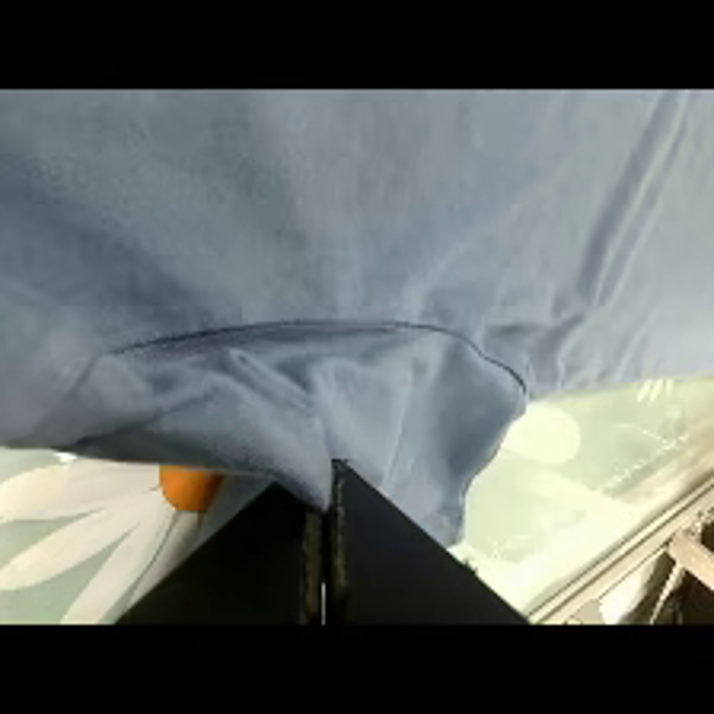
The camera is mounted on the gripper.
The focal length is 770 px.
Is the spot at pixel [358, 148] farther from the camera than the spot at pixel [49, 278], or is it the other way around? The spot at pixel [358, 148].
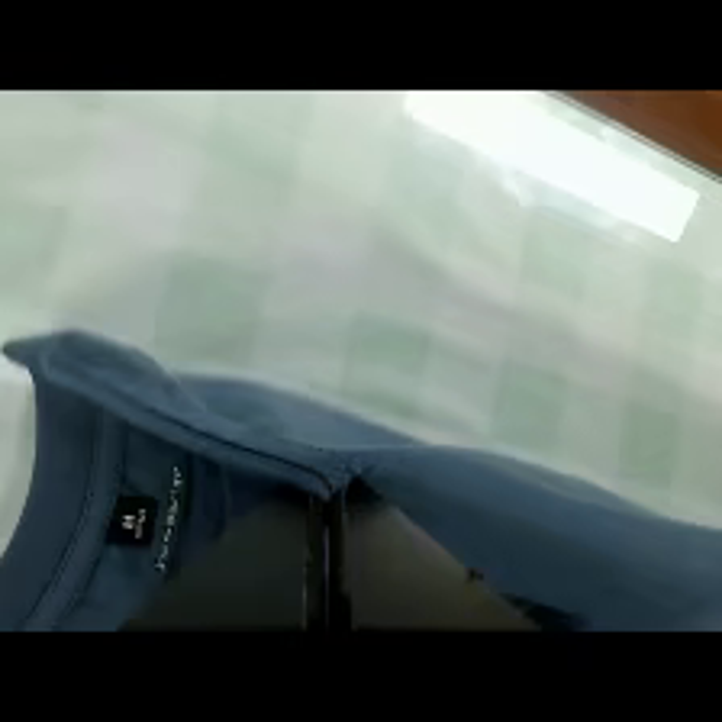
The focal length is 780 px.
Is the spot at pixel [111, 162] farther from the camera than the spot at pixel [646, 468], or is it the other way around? The spot at pixel [646, 468].
